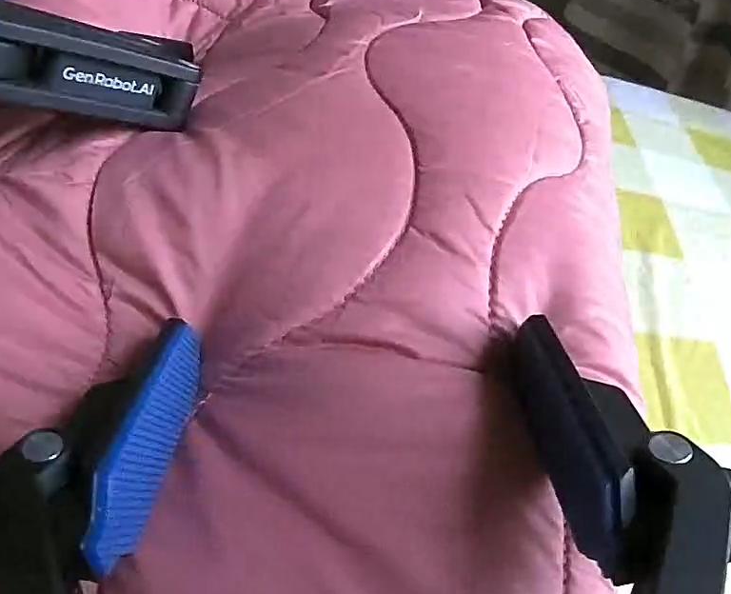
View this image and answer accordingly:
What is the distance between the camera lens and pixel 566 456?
0.09 m

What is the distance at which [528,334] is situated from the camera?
0.370ft

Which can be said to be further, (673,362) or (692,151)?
(692,151)

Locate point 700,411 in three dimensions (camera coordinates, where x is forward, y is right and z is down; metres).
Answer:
(0.202, 0.129, 0.050)

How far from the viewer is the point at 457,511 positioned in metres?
0.10

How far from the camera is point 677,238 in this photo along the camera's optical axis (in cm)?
28.0

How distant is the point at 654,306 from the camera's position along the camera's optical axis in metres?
0.24

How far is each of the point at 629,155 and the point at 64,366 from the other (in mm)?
331

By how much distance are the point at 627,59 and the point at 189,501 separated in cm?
74.5

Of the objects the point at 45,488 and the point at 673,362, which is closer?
the point at 45,488

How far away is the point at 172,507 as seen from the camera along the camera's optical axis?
9.7cm

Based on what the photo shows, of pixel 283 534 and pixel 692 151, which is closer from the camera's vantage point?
pixel 283 534

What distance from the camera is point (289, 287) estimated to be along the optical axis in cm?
12.3

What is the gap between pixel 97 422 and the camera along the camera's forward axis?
0.09m

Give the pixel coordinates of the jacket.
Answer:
(272, 178)

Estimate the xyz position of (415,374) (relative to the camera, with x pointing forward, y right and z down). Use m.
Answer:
(0.114, 0.010, 0.015)

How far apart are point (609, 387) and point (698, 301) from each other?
0.623 feet
